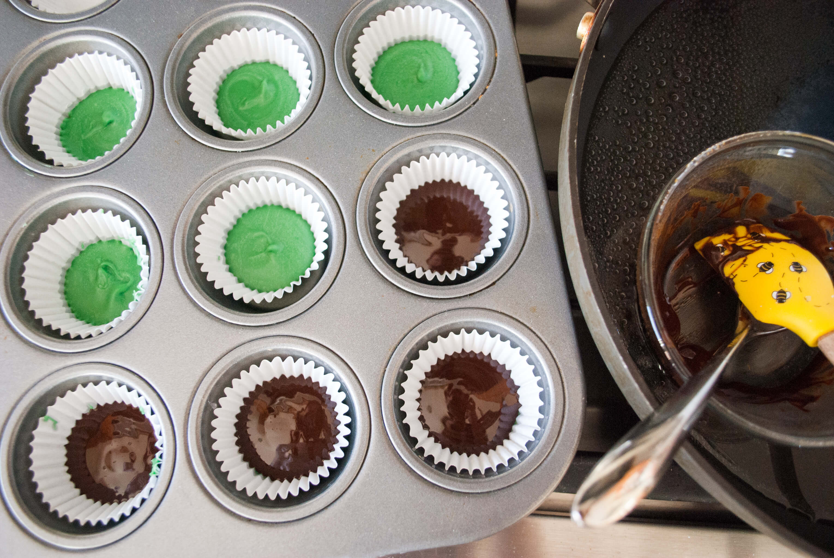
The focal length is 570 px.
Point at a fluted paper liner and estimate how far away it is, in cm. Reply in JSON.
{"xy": [57, 454], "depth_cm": 24.2}
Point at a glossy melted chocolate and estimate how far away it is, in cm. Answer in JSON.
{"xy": [469, 403], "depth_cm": 24.1}
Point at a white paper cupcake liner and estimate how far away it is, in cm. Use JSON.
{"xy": [516, 375], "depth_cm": 23.9}
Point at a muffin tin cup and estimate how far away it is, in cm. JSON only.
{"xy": [221, 388], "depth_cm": 23.8}
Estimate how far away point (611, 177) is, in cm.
23.0
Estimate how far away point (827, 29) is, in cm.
23.6
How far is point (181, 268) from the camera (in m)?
0.244
